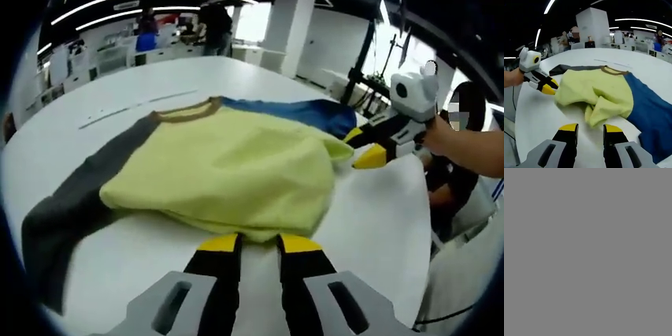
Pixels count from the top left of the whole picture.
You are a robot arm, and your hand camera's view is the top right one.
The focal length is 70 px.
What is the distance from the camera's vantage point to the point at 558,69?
0.408 metres

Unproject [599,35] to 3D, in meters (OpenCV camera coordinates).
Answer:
(0.450, -1.919, 2.422)

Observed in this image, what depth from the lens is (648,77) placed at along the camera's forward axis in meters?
0.238

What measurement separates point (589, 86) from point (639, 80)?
0.638 ft

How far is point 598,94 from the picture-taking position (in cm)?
17.4

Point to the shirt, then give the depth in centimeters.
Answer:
[595, 87], 17.7 centimeters

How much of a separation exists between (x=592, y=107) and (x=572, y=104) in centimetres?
6.2

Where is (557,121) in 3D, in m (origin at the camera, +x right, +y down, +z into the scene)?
(-0.070, 0.085, 0.143)

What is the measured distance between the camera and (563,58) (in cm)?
83.3

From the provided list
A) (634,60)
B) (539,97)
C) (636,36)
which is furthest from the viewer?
(636,36)

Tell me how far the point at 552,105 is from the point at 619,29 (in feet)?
20.572

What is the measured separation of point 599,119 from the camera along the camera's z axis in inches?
4.65

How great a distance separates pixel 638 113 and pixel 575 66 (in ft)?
1.336

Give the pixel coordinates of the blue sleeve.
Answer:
(654, 115)

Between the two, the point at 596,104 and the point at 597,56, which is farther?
the point at 597,56

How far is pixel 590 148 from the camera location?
0.087m

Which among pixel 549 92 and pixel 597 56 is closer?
pixel 549 92

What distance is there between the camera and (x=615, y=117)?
0.438 ft

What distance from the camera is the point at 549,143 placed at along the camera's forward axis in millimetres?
46
